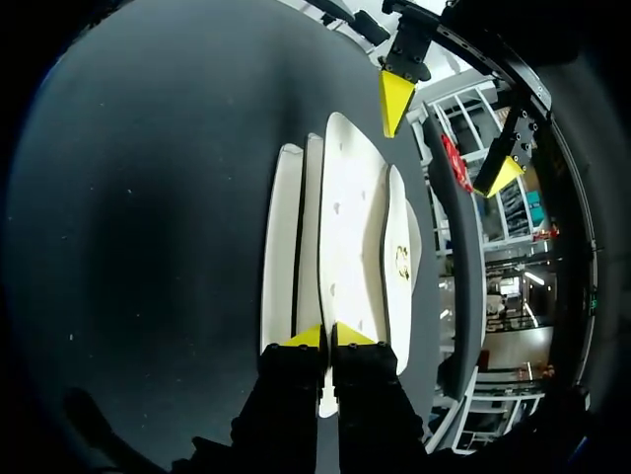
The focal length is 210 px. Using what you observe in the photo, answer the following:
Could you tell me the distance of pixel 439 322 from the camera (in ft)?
1.280

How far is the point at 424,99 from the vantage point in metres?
2.581

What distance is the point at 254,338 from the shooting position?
129mm

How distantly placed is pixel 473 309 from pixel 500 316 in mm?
4098

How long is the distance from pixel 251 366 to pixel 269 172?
0.149m

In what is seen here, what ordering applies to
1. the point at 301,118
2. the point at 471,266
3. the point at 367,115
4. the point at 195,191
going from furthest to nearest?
the point at 471,266, the point at 367,115, the point at 301,118, the point at 195,191

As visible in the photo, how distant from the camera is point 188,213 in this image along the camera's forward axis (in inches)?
4.37

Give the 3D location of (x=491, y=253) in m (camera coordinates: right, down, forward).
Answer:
(2.168, 0.105, 2.136)

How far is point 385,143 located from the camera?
12.80 inches

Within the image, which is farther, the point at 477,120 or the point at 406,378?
the point at 477,120

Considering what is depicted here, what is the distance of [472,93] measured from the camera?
2084 millimetres

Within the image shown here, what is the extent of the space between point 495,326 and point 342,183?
5151 mm

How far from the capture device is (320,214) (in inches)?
4.30

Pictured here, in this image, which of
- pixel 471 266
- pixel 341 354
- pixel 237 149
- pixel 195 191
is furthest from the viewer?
pixel 471 266

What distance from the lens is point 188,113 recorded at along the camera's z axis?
0.111 metres

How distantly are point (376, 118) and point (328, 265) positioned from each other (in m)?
0.341

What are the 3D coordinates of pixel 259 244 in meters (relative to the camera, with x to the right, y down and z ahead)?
(-0.048, -0.001, 0.145)

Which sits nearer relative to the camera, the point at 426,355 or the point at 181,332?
the point at 181,332

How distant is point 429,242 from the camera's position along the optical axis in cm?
39.2

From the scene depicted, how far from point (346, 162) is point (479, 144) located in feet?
10.271

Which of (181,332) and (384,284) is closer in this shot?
(181,332)

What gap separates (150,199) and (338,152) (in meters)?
0.126

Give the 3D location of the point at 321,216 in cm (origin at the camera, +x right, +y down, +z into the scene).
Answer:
(-0.3, -1.5, 10.9)
